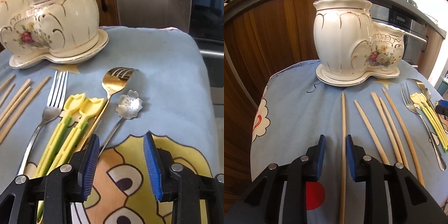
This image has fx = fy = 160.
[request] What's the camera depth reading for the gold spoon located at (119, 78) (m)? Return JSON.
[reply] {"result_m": 0.161}
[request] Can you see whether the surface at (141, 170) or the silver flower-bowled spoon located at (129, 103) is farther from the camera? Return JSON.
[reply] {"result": "silver flower-bowled spoon located at (129, 103)"}
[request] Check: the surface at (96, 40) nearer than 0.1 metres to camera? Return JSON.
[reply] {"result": false}
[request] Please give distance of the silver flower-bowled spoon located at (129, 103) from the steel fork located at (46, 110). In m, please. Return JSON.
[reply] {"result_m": 0.095}
